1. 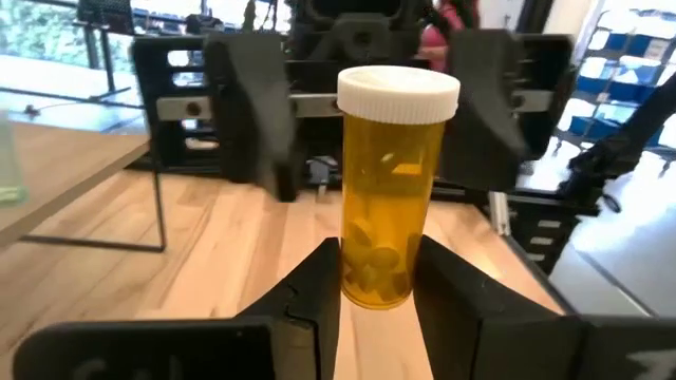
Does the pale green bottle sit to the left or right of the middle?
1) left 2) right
1
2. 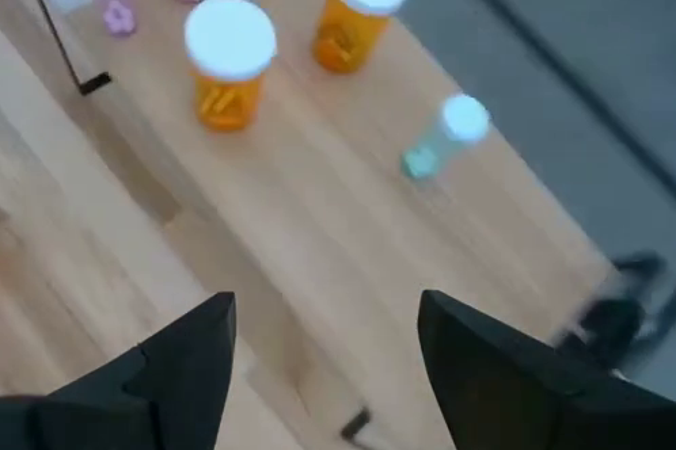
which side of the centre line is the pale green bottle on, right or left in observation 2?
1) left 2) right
2
